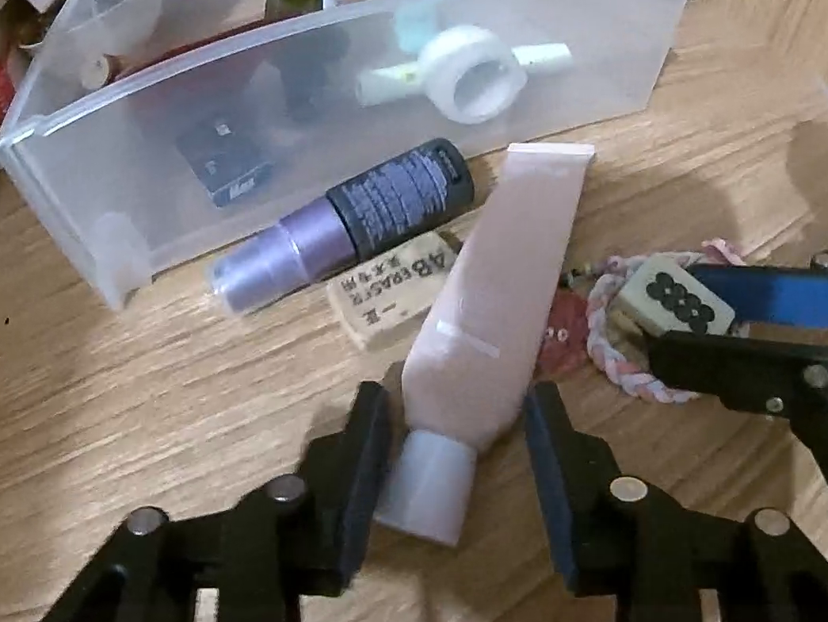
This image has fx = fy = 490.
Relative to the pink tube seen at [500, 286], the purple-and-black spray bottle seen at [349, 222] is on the left in the image.
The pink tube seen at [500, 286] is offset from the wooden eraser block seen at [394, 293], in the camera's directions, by 0.030 meters to the right, 0.002 meters up and 0.001 meters forward.
